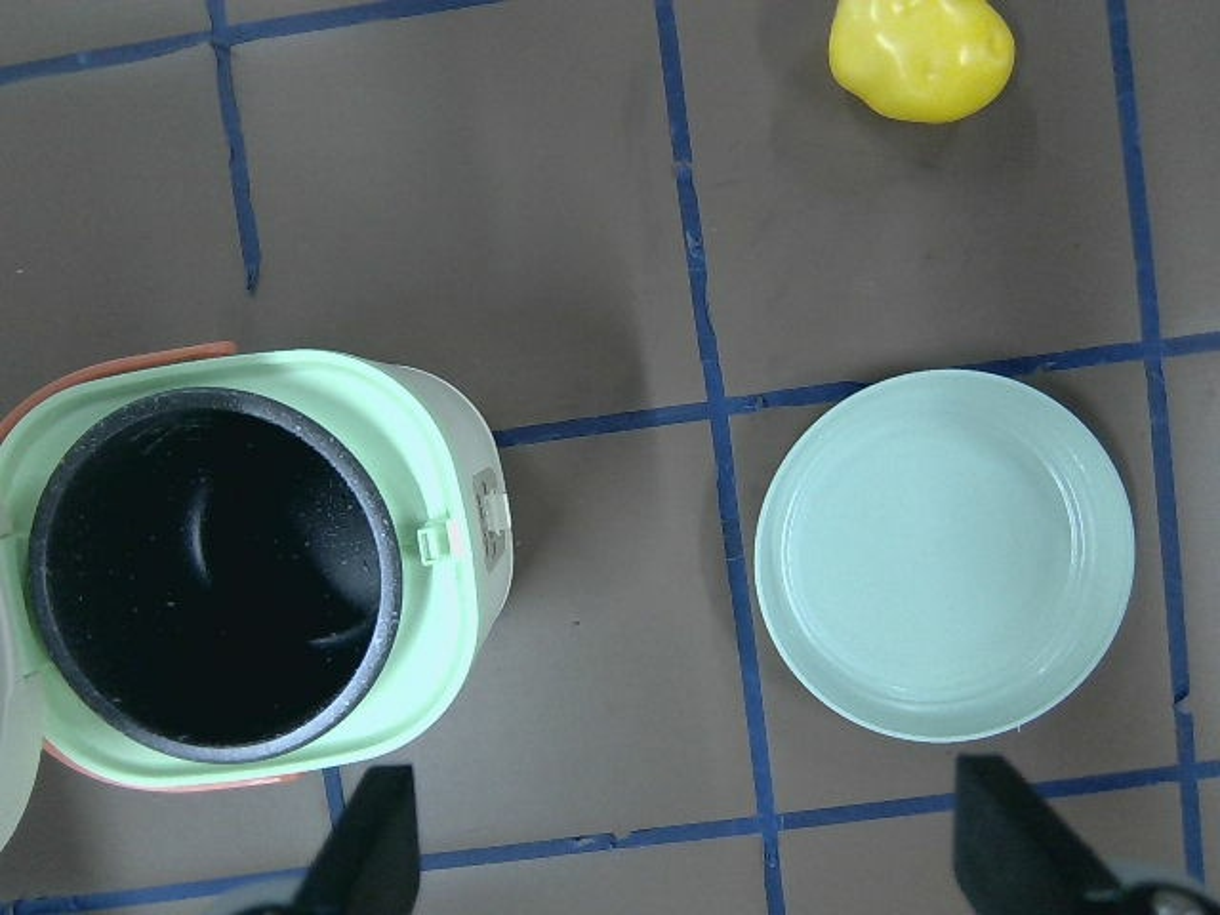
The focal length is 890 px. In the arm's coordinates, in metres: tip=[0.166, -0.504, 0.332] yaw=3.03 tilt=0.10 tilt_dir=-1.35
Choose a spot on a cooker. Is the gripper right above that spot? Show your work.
Cooker: pixel (231, 572)
Spot straight below the gripper: (658, 551)
Gap right in the image: about -0.212 m
Gap up in the image: about 0.001 m
Image right, in the arm's axes = (cos(yaw), sin(yaw)) = (cos(3.03), sin(3.03)) = (-0.994, 0.111)
Image up, in the arm's axes = (-sin(yaw), cos(yaw)) = (-0.111, -0.994)
Move = gap right * image right + gap up * image up = -0.212 * (-0.994, 0.111) + 0.001 * (-0.111, -0.994) = (0.211, -0.025) m
Target = tip + move = (0.166, -0.504) + (0.211, -0.025) = (0.377, -0.529) m
Distance to move = sqrt(0.211^2 + (-0.025)^2) = 0.212 m
Lined up (within 0.02 m)? 0.212 >= 0.02, so no
